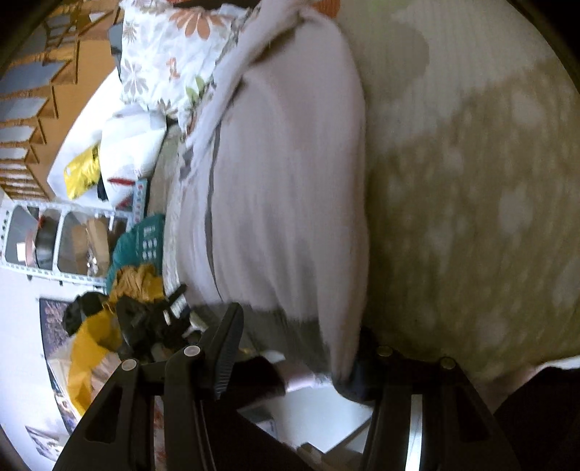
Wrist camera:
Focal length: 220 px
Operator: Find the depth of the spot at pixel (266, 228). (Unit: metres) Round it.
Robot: 0.14 metres or so.
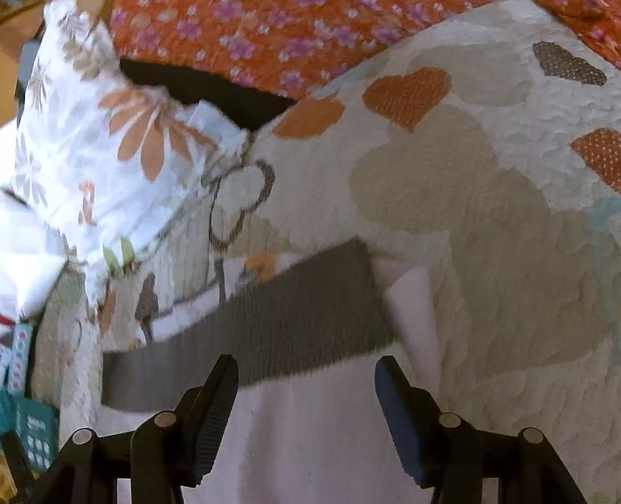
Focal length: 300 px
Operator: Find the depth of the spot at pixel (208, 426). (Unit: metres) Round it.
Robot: 0.08 metres or so.
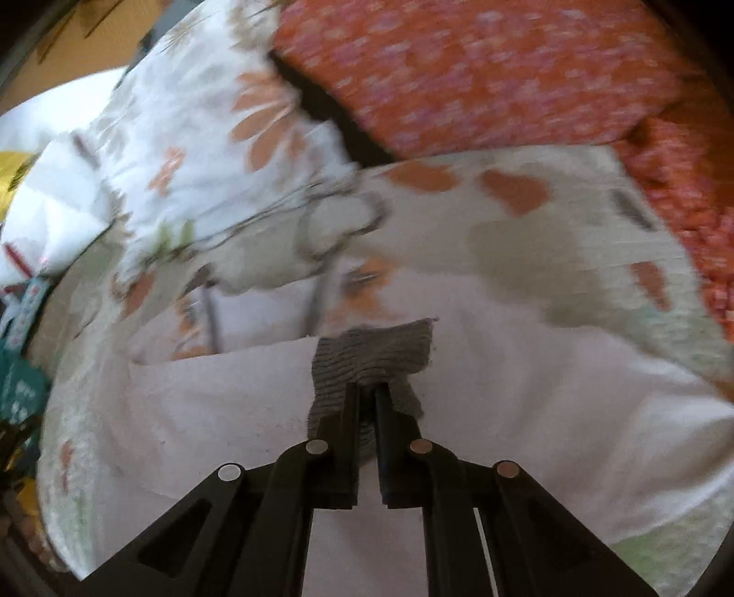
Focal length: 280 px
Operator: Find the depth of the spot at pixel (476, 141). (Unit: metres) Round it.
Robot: 0.33 metres or so.
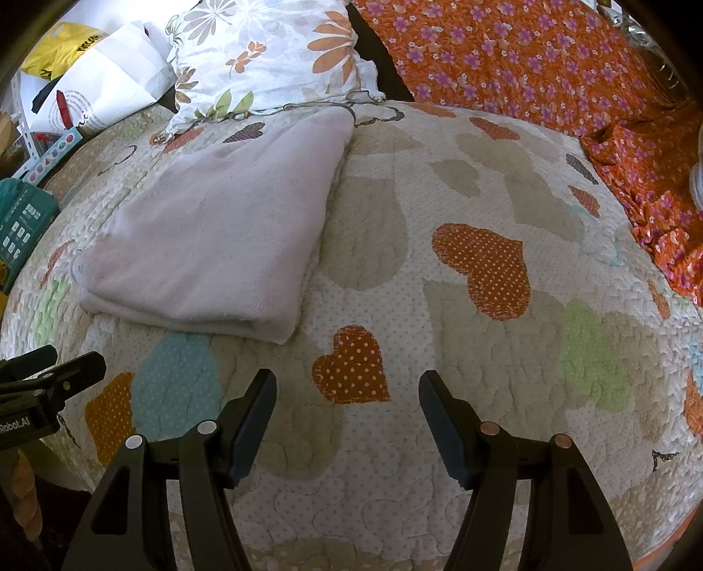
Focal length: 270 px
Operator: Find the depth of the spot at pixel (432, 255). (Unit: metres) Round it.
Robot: 0.19 metres or so.
